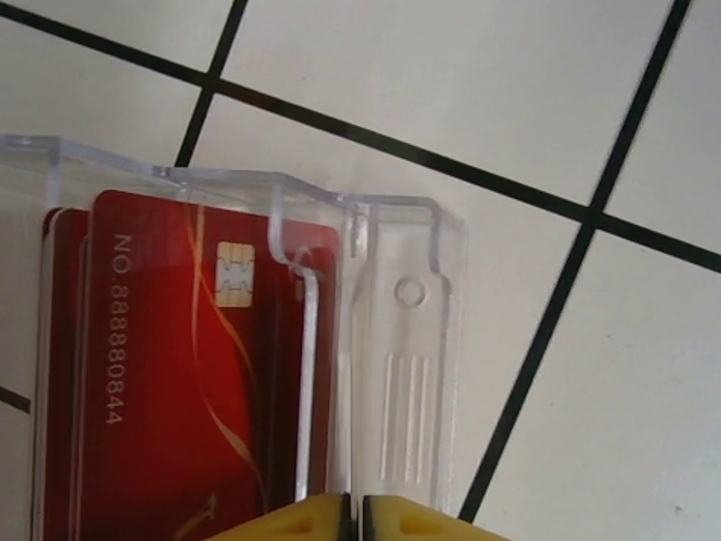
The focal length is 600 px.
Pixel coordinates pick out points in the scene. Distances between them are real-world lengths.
distance from pixel column 173, row 392 to pixel column 609, row 161 is roughly 0.11 metres
Pixel column 255, row 189 has a depth from the camera of 0.15 metres.
Pixel column 362, row 94 lies at roughly 0.15 metres from the camera.
The camera's distance to pixel column 563, row 37 comes out to 0.14 metres.
Compared with pixel column 173, row 392, pixel column 705, row 148 is farther from the lens by 0.05 metres.
Between pixel column 609, row 161 and pixel column 52, row 152, the one that comes first in depth is pixel column 609, row 161.
